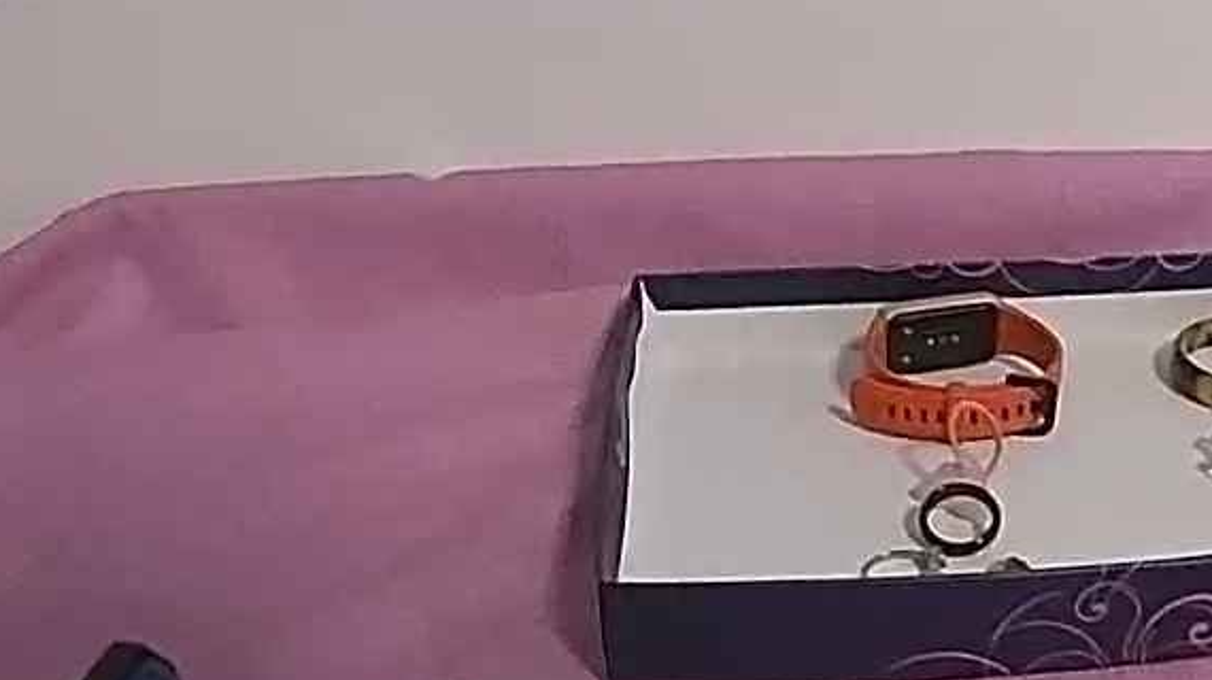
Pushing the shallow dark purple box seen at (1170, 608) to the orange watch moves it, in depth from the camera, farther
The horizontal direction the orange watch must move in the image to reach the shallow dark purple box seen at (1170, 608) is right.
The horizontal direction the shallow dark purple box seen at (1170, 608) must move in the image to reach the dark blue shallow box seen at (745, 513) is left.
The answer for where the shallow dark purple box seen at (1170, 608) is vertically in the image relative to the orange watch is down.
